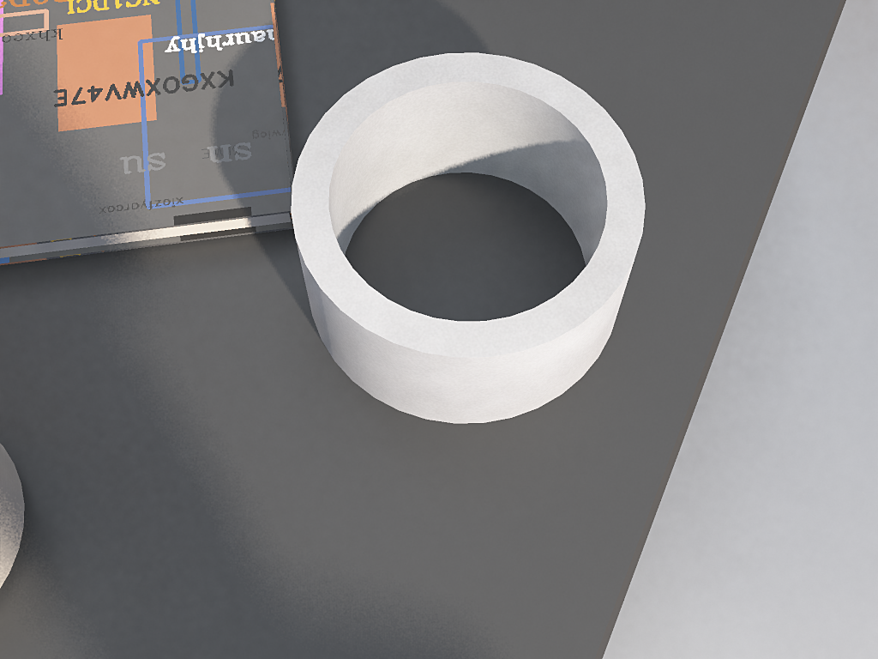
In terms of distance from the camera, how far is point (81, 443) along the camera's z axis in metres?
0.35

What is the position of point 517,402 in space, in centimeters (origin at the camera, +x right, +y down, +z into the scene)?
(2.2, 2.1, 34.0)

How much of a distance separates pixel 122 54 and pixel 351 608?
195mm

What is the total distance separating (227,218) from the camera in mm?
365

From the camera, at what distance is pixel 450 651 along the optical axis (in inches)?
12.66

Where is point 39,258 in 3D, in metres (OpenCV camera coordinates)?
(-0.123, -0.022, 0.370)

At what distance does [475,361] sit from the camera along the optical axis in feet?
1.01

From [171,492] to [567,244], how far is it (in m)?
0.14

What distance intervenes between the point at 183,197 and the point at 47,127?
5.2 centimetres

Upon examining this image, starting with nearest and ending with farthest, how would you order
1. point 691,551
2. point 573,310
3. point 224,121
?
point 573,310 < point 224,121 < point 691,551

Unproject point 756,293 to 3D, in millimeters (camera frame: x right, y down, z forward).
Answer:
(282, -32, 1061)

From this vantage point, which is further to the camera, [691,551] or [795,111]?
[691,551]

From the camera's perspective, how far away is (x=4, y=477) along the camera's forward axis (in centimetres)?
32.1

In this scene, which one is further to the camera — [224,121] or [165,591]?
[224,121]

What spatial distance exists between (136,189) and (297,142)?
55mm

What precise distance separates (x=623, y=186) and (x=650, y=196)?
0.06 meters

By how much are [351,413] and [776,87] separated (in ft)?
0.59

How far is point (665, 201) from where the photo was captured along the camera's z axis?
381 mm

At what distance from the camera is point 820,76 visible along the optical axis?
116.0 cm

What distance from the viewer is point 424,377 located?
32.1cm

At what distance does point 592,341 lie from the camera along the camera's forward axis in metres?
0.33

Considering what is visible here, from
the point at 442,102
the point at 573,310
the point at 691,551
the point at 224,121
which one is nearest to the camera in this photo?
the point at 573,310

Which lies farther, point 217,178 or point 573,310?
point 217,178
